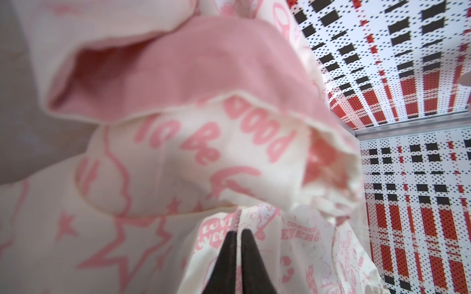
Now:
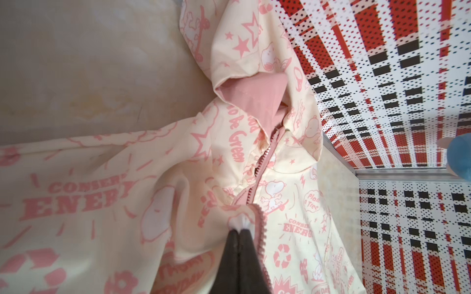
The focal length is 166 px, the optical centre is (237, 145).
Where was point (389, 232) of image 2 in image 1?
[395, 192]
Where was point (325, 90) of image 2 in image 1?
[314, 31]
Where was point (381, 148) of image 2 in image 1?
[385, 100]
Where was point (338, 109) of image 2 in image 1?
[332, 57]
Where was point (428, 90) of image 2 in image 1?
[454, 5]
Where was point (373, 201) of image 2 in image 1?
[376, 162]
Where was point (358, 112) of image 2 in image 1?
[357, 57]
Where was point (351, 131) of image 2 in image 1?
[349, 85]
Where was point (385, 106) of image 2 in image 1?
[393, 42]
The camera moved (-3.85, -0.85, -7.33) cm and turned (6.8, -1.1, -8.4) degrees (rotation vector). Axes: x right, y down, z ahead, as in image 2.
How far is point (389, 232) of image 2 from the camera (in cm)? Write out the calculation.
In image 1: (395, 192)
Lens distortion: small, but non-square pixels can throw off triangulation
Depth by eye ≈ 55.6 cm
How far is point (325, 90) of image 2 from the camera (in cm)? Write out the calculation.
In image 1: (314, 31)
Lens distortion: small, but non-square pixels can throw off triangulation
Depth by eye ≈ 35.5 cm
